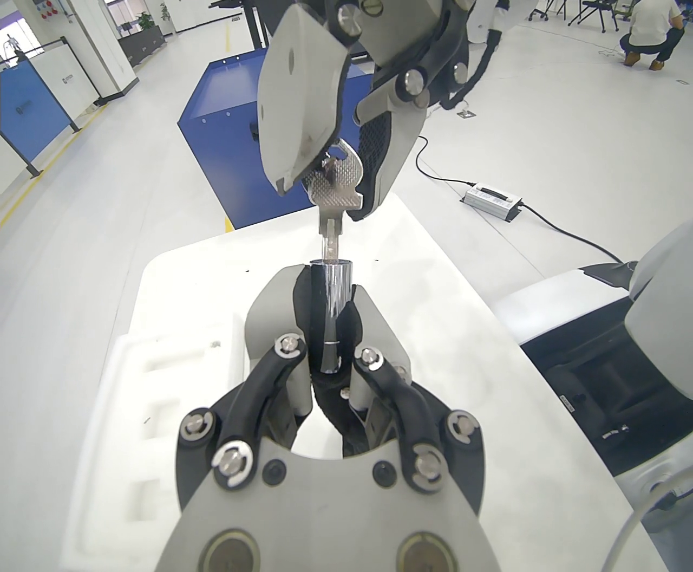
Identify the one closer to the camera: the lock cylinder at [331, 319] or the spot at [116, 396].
The lock cylinder at [331, 319]
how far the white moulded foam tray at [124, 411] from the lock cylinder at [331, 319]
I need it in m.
Roughly 0.396 m
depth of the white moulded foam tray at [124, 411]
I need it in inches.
Roughly 13.3 in
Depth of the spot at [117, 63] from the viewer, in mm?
Roughly 4250 mm
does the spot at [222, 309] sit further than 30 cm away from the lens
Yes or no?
Yes
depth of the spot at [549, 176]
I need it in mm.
Roughly 1537 mm
